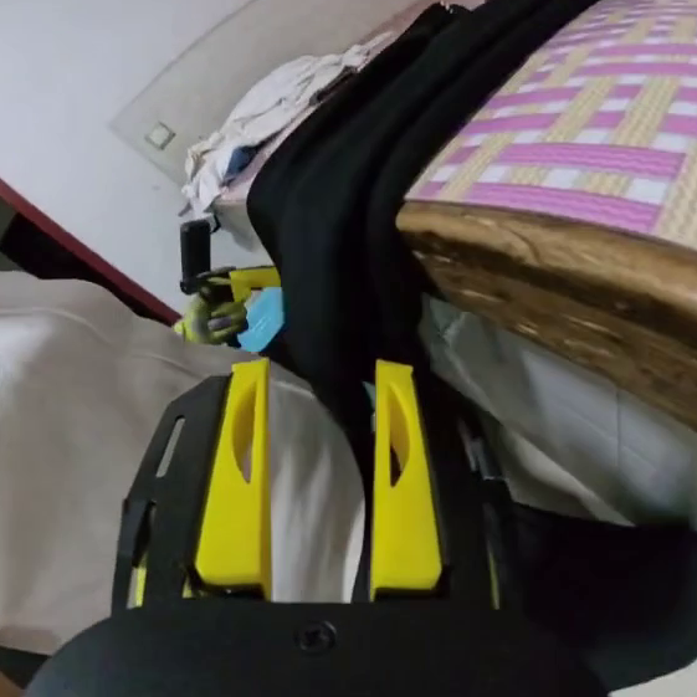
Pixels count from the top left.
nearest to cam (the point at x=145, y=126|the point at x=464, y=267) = the point at x=464, y=267
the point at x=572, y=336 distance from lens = 11.4cm
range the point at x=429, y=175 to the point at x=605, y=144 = 7.8cm
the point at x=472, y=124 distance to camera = 14.6cm
